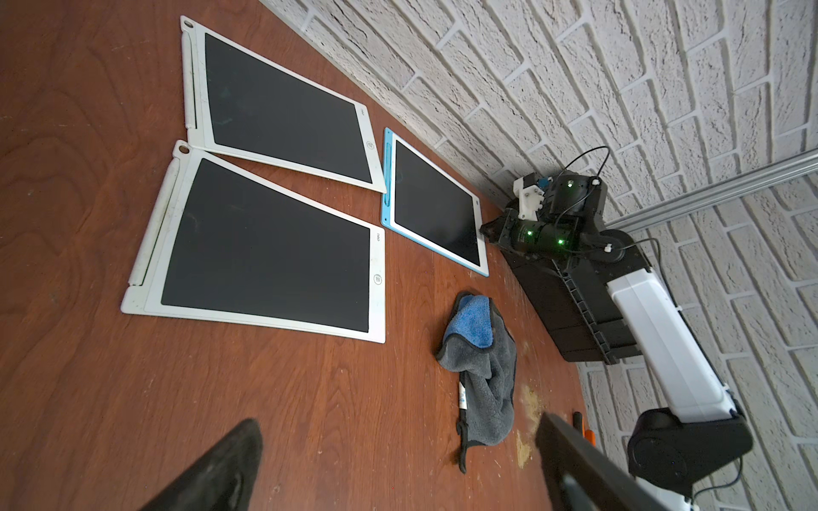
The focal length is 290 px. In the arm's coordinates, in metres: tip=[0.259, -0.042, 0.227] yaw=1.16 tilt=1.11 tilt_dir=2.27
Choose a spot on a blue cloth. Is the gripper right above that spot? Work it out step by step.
Blue cloth: pixel (470, 323)
Going straight down, the gripper lands at: (230, 420)
Gap right in the picture ≈ 0.300 m
Gap up in the picture ≈ 0.121 m
Picture right, in the arm's axes = (cos(yaw), sin(yaw)) = (cos(1.16), sin(1.16)) = (0.399, 0.917)
Picture up, in the arm's axes = (-sin(yaw), cos(yaw)) = (-0.917, 0.399)
Move = gap right · picture right + gap up · picture up = 0.300 · (0.399, 0.917) + 0.121 · (-0.917, 0.399) = (0.009, 0.323) m
New position = tip + move = (0.259, -0.042) + (0.009, 0.323) = (0.268, 0.281) m
Length of the move = √(0.009² + 0.323²) = 0.323 m
Lined up (within 0.02 m)? 0.323 ≥ 0.02, so no
